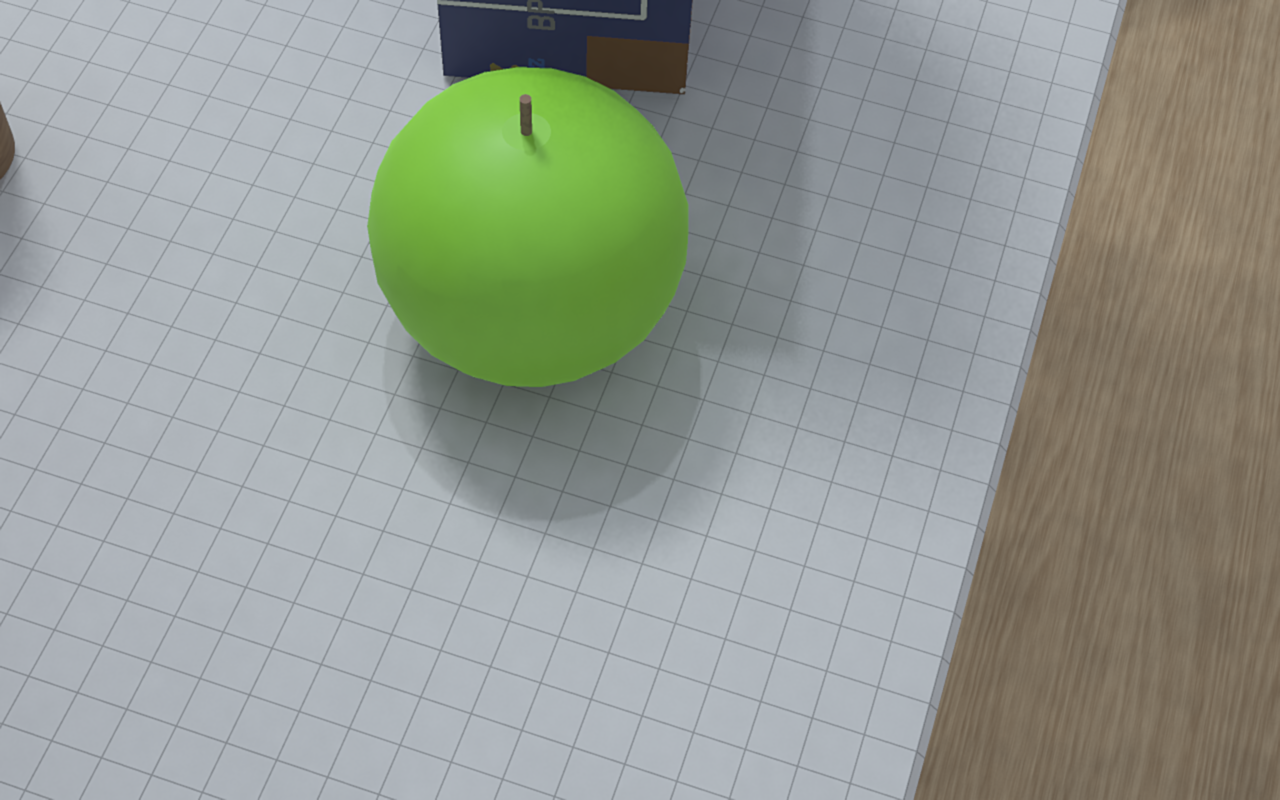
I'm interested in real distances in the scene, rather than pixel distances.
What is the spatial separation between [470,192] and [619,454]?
0.074 meters

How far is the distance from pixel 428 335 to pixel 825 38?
15.6cm

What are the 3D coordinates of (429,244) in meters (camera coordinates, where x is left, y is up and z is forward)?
(0.044, 0.032, 0.391)

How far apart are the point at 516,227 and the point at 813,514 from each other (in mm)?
95

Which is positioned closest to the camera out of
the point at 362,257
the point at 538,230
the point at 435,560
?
the point at 538,230

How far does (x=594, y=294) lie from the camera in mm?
393

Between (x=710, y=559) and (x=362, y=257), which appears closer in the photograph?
(x=710, y=559)

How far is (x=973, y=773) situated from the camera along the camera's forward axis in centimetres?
115.9

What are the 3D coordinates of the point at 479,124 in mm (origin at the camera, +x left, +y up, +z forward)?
(34, 58, 395)

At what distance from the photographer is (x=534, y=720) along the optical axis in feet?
1.289

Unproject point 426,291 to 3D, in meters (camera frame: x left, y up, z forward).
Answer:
(0.045, 0.023, 0.396)

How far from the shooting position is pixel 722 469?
0.427m

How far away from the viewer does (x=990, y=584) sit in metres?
1.229

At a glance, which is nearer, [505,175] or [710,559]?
[505,175]

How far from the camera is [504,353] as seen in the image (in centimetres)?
40.0

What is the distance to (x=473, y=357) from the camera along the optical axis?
15.91 inches

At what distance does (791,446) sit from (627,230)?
0.229ft

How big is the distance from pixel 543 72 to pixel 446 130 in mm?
28

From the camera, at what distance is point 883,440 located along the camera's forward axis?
43.2cm

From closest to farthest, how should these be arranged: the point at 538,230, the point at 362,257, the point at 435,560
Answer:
the point at 538,230 → the point at 435,560 → the point at 362,257

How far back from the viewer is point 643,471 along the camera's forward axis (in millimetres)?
426

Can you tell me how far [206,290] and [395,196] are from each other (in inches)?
2.93

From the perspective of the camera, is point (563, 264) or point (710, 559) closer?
point (563, 264)
